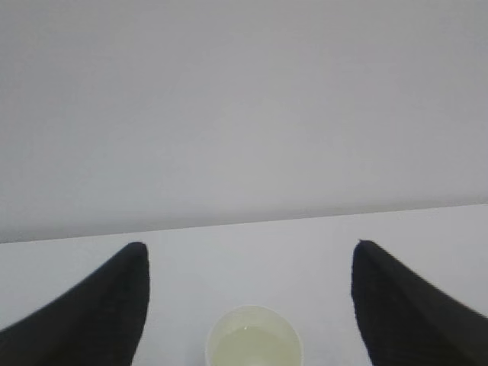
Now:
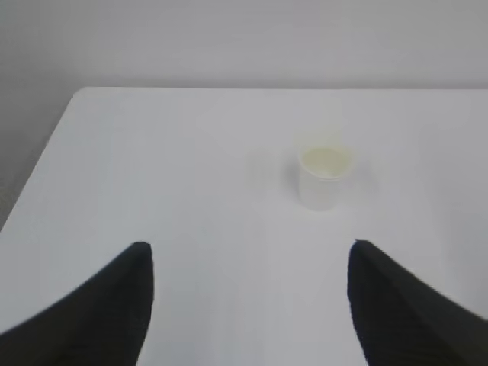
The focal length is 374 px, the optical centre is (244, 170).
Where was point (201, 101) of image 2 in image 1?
[61, 258]
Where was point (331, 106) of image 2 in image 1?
[249, 246]
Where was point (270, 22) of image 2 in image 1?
[157, 145]
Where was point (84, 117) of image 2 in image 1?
out of view
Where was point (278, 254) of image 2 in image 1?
out of view
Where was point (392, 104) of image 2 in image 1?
[324, 236]
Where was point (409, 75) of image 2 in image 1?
[336, 200]
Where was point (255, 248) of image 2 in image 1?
out of view
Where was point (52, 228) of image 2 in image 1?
out of view
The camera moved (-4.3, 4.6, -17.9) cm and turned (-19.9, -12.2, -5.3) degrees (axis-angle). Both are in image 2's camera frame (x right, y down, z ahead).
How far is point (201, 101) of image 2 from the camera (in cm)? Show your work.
Match in image 1: (61, 258)
Lens distortion: small
Without the rotation = (61, 258) rotated by (19.9, 12.2, 5.3) degrees = (153, 112)
Disparity in x = 153 - 201 = -48 px
Pixels from centre = 153 - 244 = -91 px
Depth = (focal length × move right - pixels from centre × move ahead) / disparity = (374 × (-4.3) - (-91) × (-17.9)) / (-48) = (-1608.2 - 1628.9) / (-48) = -3237.1 / (-48) = 67.4 cm
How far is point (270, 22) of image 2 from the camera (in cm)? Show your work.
Match in image 1: (157, 145)
Lens distortion: small
Without the rotation = (157, 145) rotated by (19.9, 12.2, 5.3) degrees = (244, 3)
Disparity in x = 244 - 270 = -26 px
Pixels from centre = 244 - 244 = 0 px
Depth = (focal length × move right - pixels from centre × move ahead) / disparity = (374 × (-4.3) - 0 × (-17.9)) / (-26) = (-1608.2 - 0) / (-26) = -1608.2 / (-26) = 61.9 cm
